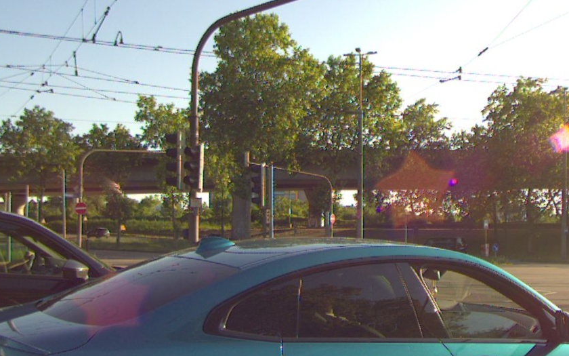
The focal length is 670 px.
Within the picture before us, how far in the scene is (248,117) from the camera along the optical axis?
5134cm

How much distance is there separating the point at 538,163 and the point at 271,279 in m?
68.7

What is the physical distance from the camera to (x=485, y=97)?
245ft

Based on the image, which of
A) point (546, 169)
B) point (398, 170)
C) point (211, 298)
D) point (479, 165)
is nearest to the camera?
point (211, 298)

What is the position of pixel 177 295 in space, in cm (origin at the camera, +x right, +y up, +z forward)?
(-41, -44, 256)

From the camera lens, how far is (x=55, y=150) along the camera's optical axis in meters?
75.4

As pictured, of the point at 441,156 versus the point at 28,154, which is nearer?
the point at 28,154

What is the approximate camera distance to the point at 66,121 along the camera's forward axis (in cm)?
7832

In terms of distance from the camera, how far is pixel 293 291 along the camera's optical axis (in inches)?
110

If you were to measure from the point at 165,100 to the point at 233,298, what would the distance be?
2165 inches

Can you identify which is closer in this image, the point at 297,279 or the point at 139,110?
the point at 297,279

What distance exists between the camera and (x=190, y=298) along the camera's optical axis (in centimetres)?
258

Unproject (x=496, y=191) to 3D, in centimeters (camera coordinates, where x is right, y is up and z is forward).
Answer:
(2202, -139, 6863)

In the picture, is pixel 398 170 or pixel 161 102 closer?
pixel 161 102

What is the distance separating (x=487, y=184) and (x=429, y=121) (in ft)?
33.6

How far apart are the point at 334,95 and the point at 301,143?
4.67m

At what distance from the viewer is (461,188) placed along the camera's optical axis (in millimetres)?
74408

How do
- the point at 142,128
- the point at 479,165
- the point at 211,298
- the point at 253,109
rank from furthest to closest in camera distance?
the point at 479,165
the point at 142,128
the point at 253,109
the point at 211,298

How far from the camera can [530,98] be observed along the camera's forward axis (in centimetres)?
6853

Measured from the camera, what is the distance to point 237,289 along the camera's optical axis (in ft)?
8.54

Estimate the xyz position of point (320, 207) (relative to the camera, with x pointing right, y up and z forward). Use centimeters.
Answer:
(300, -241, 5579)

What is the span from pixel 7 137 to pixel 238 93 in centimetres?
3974

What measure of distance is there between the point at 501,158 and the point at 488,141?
24.1 ft
